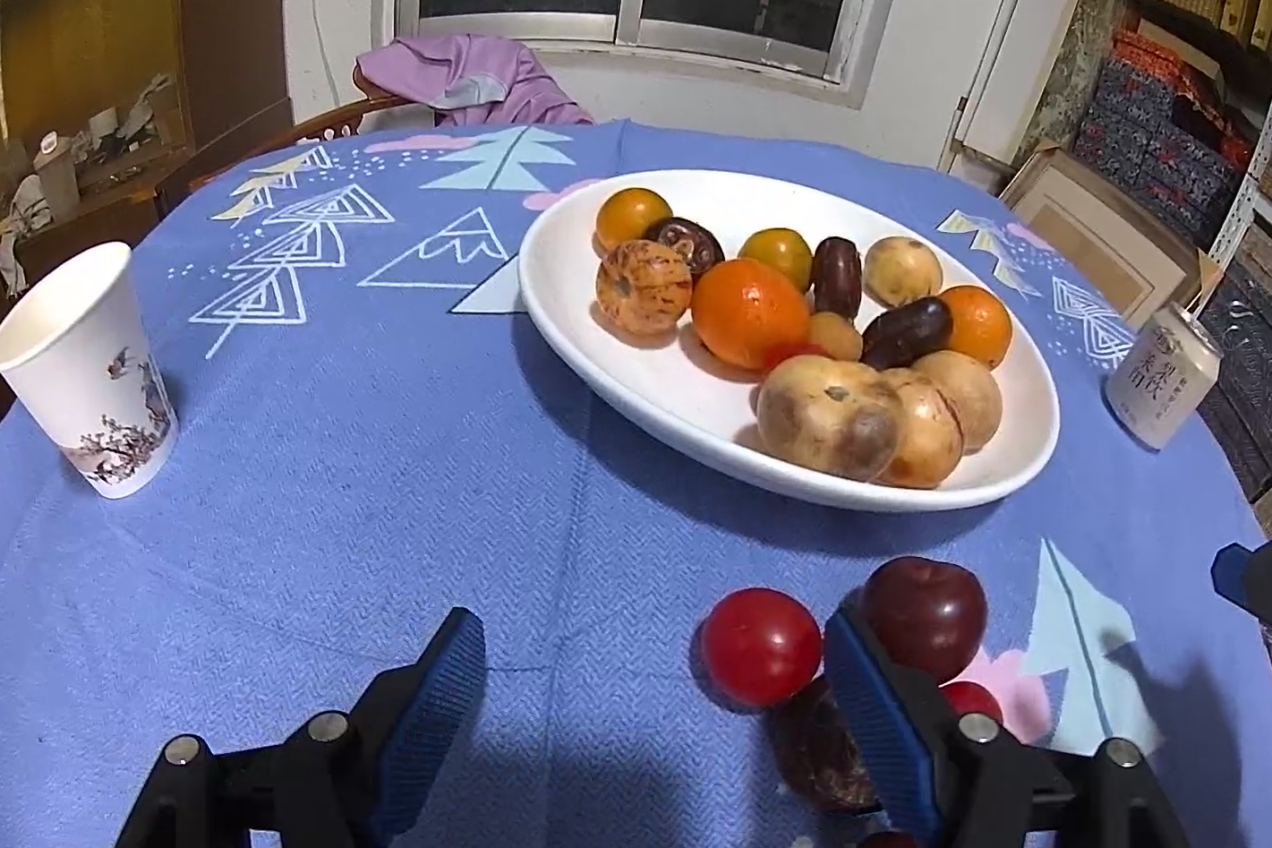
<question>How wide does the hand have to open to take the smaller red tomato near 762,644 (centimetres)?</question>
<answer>roughly 3.0cm</answer>
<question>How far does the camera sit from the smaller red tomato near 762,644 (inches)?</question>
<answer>roughly 5.0in</answer>
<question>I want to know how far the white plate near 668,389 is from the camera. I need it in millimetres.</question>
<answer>roughly 207mm</answer>
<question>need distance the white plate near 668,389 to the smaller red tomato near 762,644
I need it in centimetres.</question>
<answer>roughly 11.1cm</answer>
